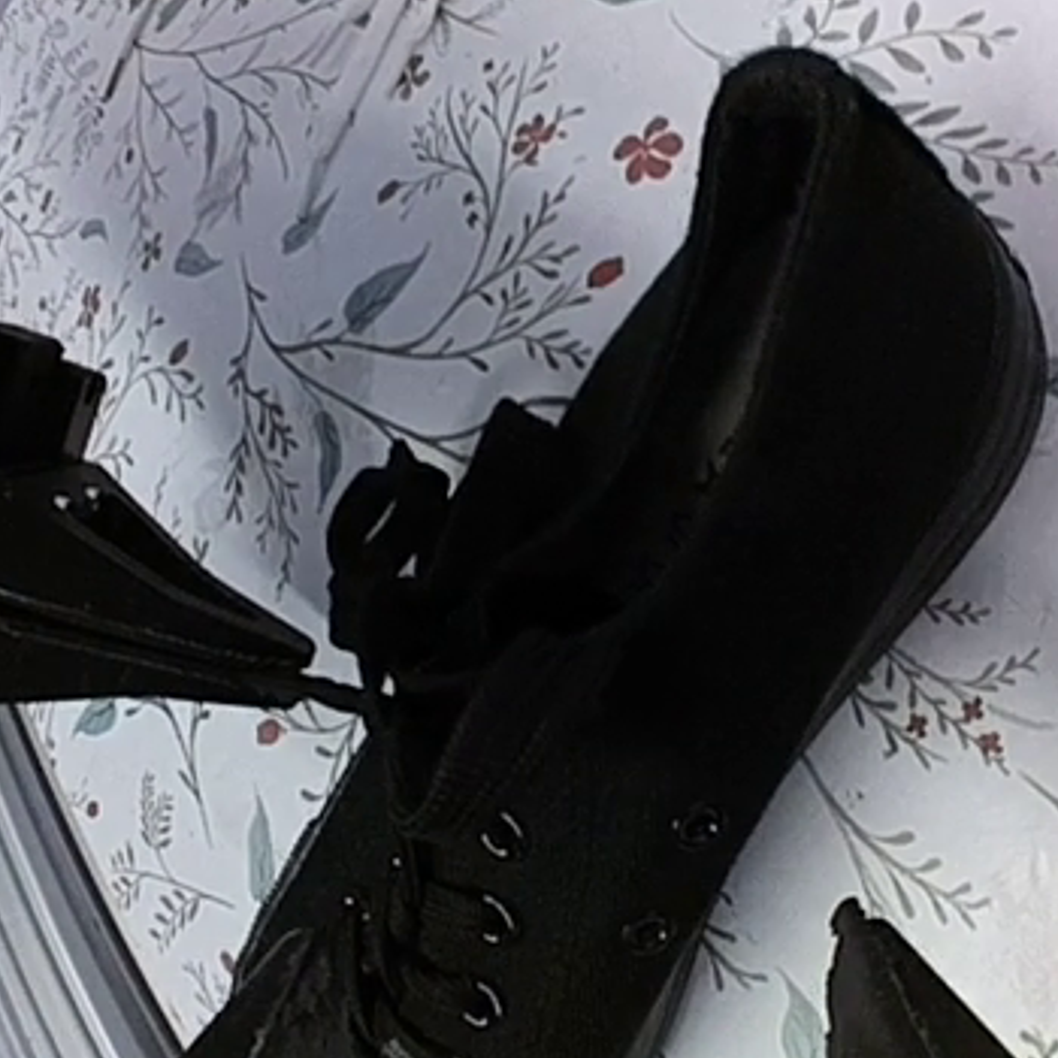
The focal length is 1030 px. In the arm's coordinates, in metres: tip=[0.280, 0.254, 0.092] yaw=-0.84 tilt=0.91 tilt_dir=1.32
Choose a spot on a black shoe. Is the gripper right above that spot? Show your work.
Black shoe: pixel (832, 442)
Going straight down, the gripper lands at: (880, 864)
Offset right in the image ≈ 0.015 m (as if seen from straight overhead; perspective puts the point's pixel left of the landing spot)
Offset up in the image ≈ 0.060 m
Image right, in the arm's axes = (cos(yaw), sin(yaw)) = (cos(-0.84), sin(-0.84)) = (0.667, -0.745)
Image up, in the arm's axes = (-sin(yaw), cos(yaw)) = (0.745, 0.667)
Move = offset right × image right + offset up × image up = 0.015 × (0.667, -0.745) + 0.060 × (0.745, 0.667) = (0.055, 0.029) m
Goal = tip + move = (0.280, 0.254) + (0.055, 0.029) = (0.335, 0.283) m
Length of the move = √(0.055² + 0.029²) = 0.062 m
Lined up (within 0.02 m)? 0.062 ≥ 0.02, so no
